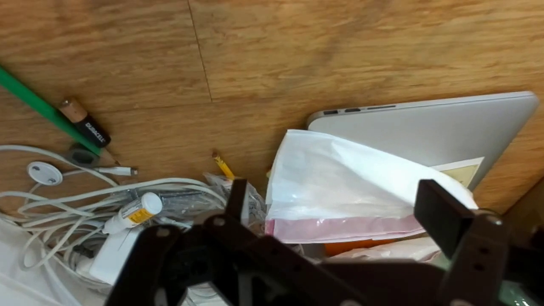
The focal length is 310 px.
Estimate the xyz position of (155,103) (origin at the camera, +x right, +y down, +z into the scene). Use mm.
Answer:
(-99, -43, 260)

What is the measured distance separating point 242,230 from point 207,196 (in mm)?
242

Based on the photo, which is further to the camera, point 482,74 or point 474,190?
point 474,190

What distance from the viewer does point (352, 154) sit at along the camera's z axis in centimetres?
29.8

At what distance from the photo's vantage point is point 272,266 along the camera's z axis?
3.35 inches

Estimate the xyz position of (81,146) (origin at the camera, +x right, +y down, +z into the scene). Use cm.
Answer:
(-17.4, -0.7, 28.1)

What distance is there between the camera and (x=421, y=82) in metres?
0.27

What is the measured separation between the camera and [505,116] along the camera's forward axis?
0.29 meters

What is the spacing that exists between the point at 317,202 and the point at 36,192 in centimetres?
29.7

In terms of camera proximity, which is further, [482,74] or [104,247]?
[104,247]

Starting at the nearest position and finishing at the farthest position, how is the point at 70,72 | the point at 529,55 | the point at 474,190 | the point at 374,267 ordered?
the point at 374,267
the point at 70,72
the point at 529,55
the point at 474,190

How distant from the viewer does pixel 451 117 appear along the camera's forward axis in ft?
0.95

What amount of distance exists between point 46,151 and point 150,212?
107 mm

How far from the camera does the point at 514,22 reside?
0.780 ft

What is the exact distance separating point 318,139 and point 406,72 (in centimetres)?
9.3

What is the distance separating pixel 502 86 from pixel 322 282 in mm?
301

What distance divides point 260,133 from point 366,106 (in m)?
0.10

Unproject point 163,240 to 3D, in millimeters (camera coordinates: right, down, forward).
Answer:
(-36, 28, 103)

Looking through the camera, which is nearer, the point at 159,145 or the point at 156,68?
the point at 156,68

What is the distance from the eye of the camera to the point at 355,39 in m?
0.23

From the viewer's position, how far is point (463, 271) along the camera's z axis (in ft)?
0.27

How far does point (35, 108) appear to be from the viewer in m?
0.24

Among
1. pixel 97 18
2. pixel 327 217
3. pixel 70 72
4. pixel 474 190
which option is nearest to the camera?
pixel 97 18
